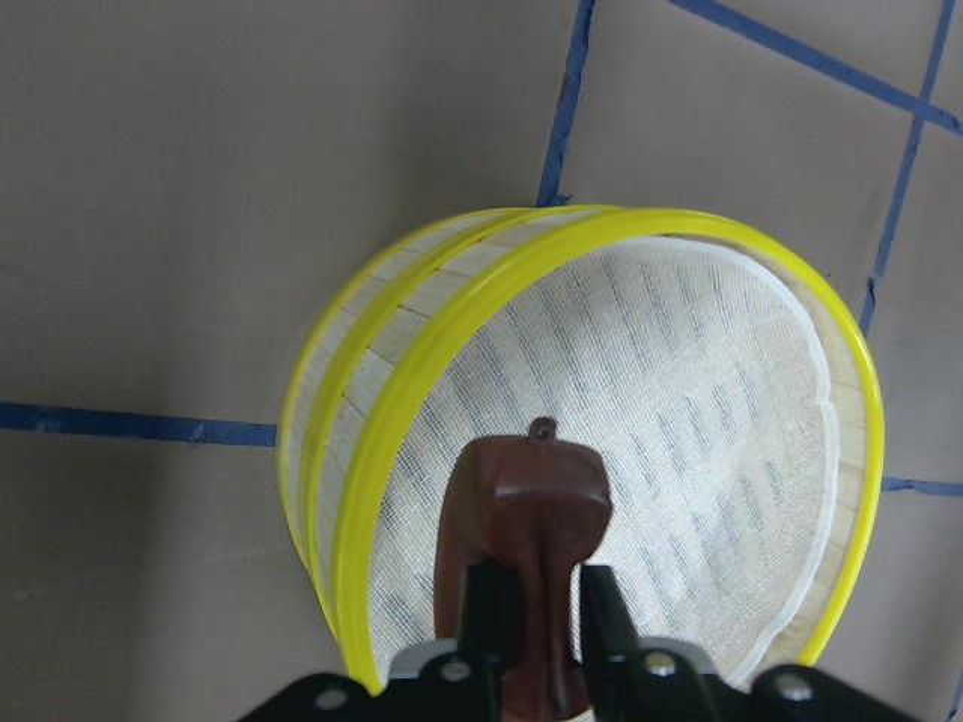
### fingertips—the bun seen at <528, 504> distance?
0.031 metres

